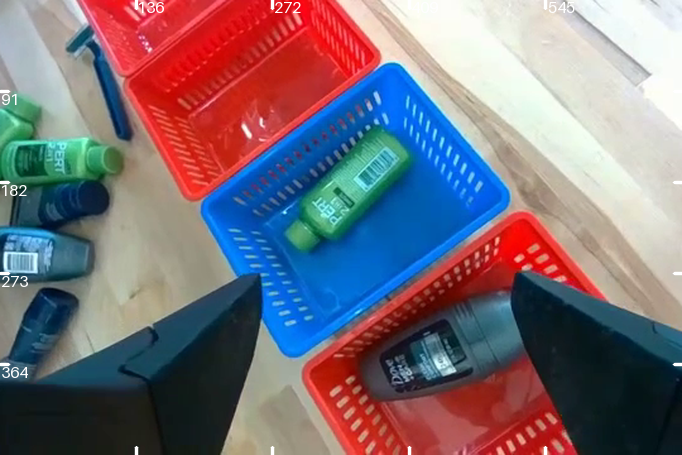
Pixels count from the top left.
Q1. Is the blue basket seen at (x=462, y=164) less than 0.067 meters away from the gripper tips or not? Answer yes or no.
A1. no

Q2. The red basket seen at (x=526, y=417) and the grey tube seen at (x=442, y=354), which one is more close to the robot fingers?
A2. the grey tube

